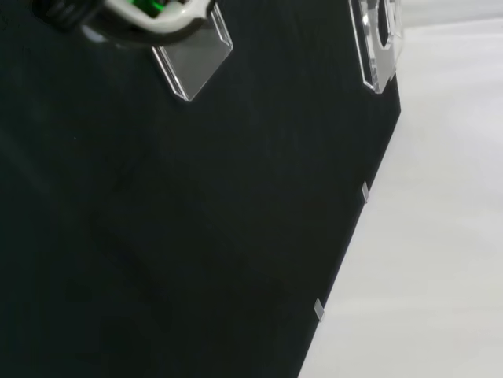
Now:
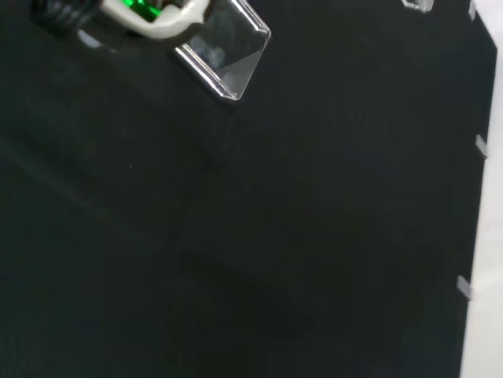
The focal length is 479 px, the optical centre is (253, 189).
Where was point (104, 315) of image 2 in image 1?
[13, 277]
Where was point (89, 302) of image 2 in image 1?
[4, 261]
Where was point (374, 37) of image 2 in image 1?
[312, 75]
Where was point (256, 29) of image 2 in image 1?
[221, 39]
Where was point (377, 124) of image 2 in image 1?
[293, 153]
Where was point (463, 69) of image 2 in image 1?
[370, 123]
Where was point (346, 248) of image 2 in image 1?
[238, 257]
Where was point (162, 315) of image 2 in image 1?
[66, 287]
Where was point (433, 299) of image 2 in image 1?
[292, 315]
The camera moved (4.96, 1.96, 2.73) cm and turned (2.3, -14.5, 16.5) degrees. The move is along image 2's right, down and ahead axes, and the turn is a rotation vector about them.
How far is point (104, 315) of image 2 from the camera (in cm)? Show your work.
Match in image 1: (13, 277)
Lens distortion: small
Corrected for the turn = (13, 277) rotated by (-2.3, 14.5, -16.5) degrees = (181, 333)
Parallax in x = 181 − 104 = 77 px
Pixels from centre = 181 − 253 = -72 px
Depth = (focal length × move right − pixels from centre × move ahead) ÷ parallax = (479 × 4.96 − (-72) × 2.73) ÷ 77 = (2375.84 − (-196.56)) ÷ 77 = 2572.4 ÷ 77 = 33.4 cm
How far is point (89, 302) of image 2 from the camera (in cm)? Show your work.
Match in image 1: (4, 261)
Lens distortion: small
Corrected for the turn = (4, 261) rotated by (-2.3, 14.5, -16.5) degrees = (170, 320)
Parallax in x = 170 − 89 = 81 px
Pixels from centre = 170 − 253 = -83 px
Depth = (focal length × move right − pixels from centre × move ahead) ÷ parallax = (479 × 4.96 − (-83) × 2.73) ÷ 81 = (2375.84 − (-226.59)) ÷ 81 = 2602.43 ÷ 81 = 32.1 cm
